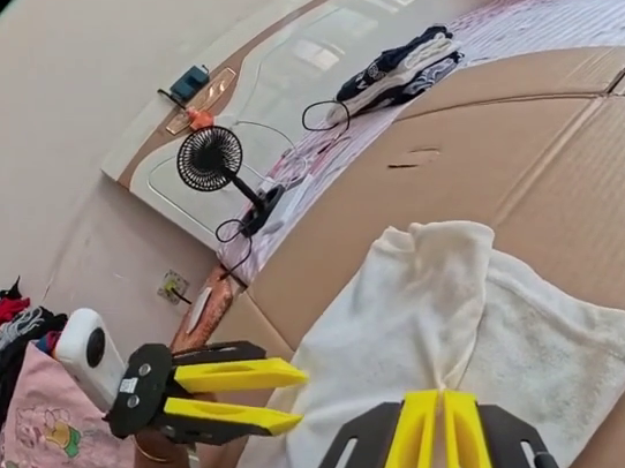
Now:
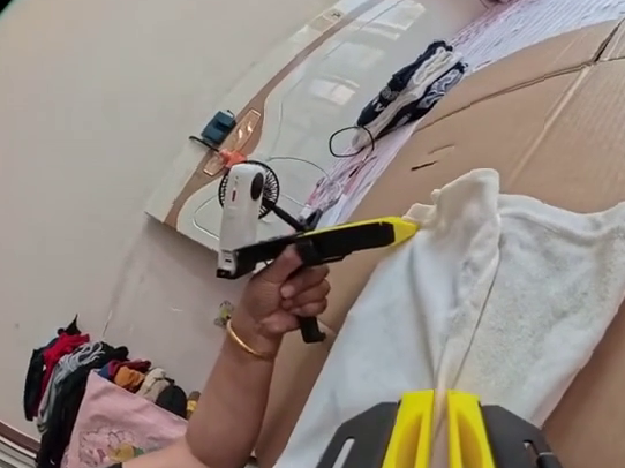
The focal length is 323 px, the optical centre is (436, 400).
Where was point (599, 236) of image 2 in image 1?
[592, 339]
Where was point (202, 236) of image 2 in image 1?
[156, 200]
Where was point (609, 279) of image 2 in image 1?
[596, 396]
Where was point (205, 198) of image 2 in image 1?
[163, 159]
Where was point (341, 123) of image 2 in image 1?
[319, 95]
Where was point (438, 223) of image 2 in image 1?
[414, 259]
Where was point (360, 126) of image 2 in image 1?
[338, 100]
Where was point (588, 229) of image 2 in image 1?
[581, 324]
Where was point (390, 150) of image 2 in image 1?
[366, 134]
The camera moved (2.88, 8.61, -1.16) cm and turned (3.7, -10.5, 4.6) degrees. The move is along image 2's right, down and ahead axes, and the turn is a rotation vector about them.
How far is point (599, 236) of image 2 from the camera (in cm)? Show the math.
In image 1: (592, 339)
Lens distortion: too large to triangulate
Estimated depth ~ 22.6 cm
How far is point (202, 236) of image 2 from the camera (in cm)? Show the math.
In image 1: (156, 200)
Lens distortion: too large to triangulate
Estimated depth ~ 129.4 cm
